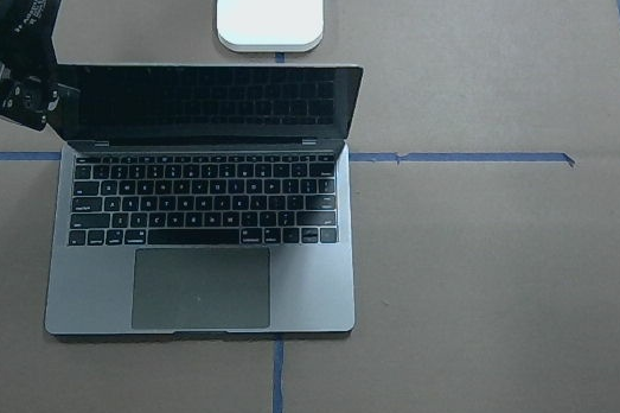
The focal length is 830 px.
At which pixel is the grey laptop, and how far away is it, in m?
(190, 197), 0.867 m
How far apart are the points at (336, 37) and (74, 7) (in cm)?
30.8
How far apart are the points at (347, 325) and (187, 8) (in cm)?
42.1
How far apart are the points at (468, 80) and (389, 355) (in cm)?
33.3
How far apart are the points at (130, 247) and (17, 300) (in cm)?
12.5
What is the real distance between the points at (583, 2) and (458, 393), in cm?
49.3
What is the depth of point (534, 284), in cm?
85.3
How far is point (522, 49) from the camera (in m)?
0.946
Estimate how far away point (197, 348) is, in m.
0.822
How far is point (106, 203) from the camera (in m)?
0.863
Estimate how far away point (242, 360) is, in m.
0.820
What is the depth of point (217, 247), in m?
0.852
